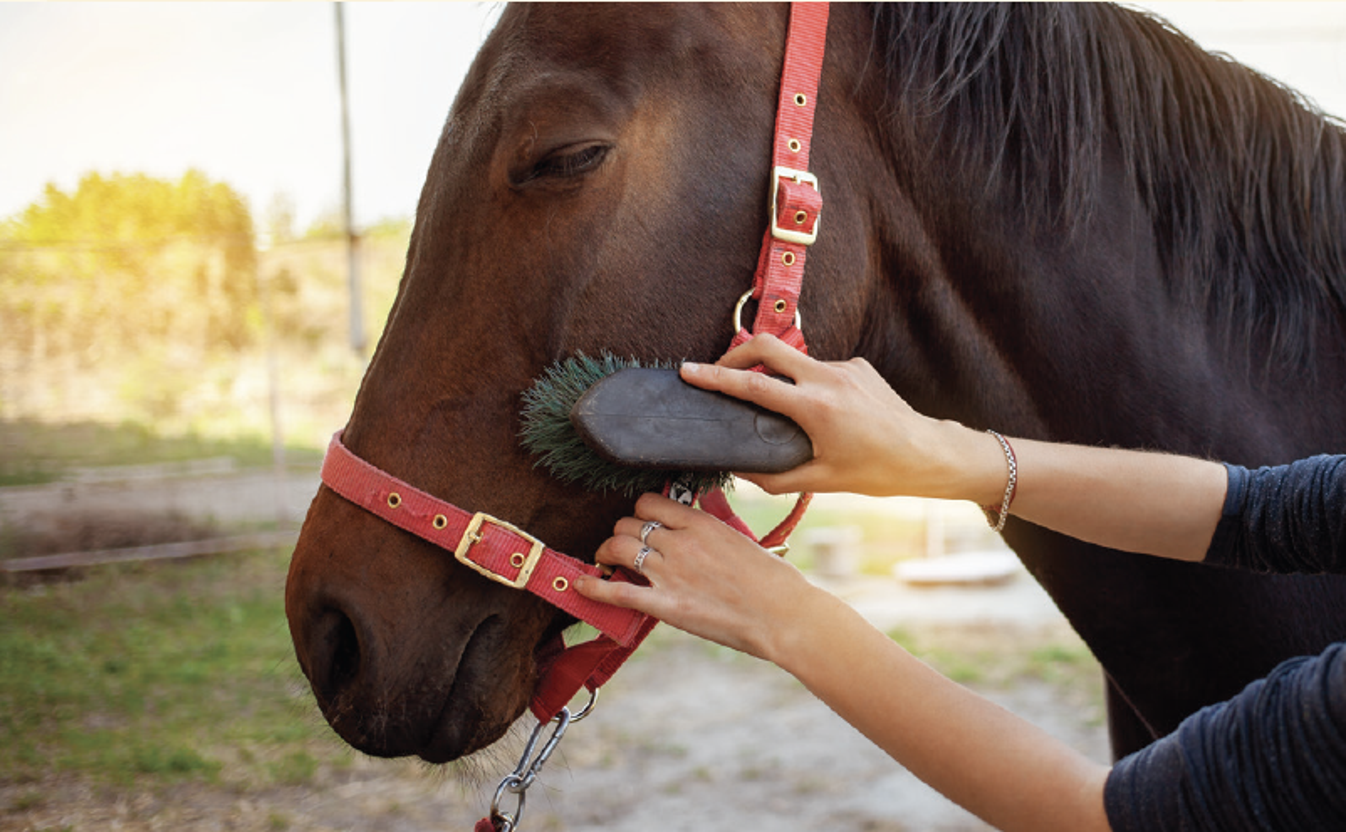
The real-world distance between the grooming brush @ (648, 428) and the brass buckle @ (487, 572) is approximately 134 millimeters.
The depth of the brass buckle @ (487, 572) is 654 millimeters.
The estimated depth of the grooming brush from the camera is 610 millimeters.
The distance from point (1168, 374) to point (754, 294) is 293 millimeters.
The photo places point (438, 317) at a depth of 685 millimeters.
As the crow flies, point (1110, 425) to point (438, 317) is 448 millimeters.
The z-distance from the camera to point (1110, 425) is 755 millimeters.
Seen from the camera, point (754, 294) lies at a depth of 684 millimeters.
